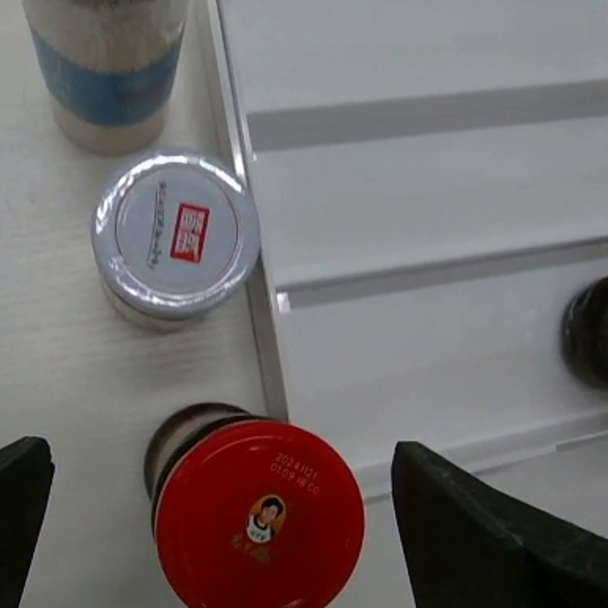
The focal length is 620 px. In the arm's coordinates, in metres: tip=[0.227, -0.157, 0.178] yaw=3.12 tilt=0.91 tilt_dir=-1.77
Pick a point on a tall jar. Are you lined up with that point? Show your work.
Tall jar: pixel (106, 54)
Spot straight below the gripper: (193, 439)
Gap right in the image ~ -0.027 m
Gap up in the image ~ 0.129 m
Image right, in the arm's axes = (cos(yaw), sin(yaw)) = (cos(3.12), sin(3.12)) = (-1.000, 0.022)
Image up, in the arm's axes = (-sin(yaw), cos(yaw)) = (-0.022, -1.000)
Move = gap right * image right + gap up * image up = -0.027 * (-1.000, 0.022) + 0.129 * (-0.022, -1.000) = (0.024, -0.130) m
New position = tip + move = (0.227, -0.157) + (0.024, -0.130) = (0.251, -0.287) m
Distance to move = sqrt(0.024**2 + (-0.130)**2) = 0.132 m
Lined up (within 0.02 m)? 0.132 >= 0.02, so no
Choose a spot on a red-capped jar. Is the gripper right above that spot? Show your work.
Red-capped jar: pixel (257, 500)
Spot straight below the gripper: (193, 439)
Gap right in the image ~ 0.018 m
Gap up in the image ~ -0.018 m
Image right, in the arm's axes = (cos(yaw), sin(yaw)) = (cos(3.12), sin(3.12)) = (-1.000, 0.022)
Image up, in the arm's axes = (-sin(yaw), cos(yaw)) = (-0.022, -1.000)
Move = gap right * image right + gap up * image up = 0.018 * (-1.000, 0.022) + (-0.018) * (-0.022, -1.000) = (-0.018, 0.018) m
New position = tip + move = (0.227, -0.157) + (-0.018, 0.018) = (0.209, -0.139) m
Distance to move = sqrt((-0.018)**2 + 0.018**2) = 0.025 m
Lined up (within 0.02 m)? 0.025 >= 0.02, so no
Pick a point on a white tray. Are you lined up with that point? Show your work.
White tray: pixel (452, 161)
Spot straight below the gripper: (193, 439)
Gap right in the image ~ 0.159 m
Gap up in the image ~ 0.141 m
Image right, in the arm's axes = (cos(yaw), sin(yaw)) = (cos(3.12), sin(3.12)) = (-1.000, 0.022)
Image up, in the arm's axes = (-sin(yaw), cos(yaw)) = (-0.022, -1.000)
Move = gap right * image right + gap up * image up = 0.159 * (-1.000, 0.022) + 0.141 * (-0.022, -1.000) = (-0.162, -0.138) m
New position = tip + move = (0.227, -0.157) + (-0.162, -0.138) = (0.065, -0.295) m
Distance to move = sqrt((-0.162)**2 + (-0.138)**2) = 0.213 m
Lined up (within 0.02 m)? 0.213 >= 0.02, so no
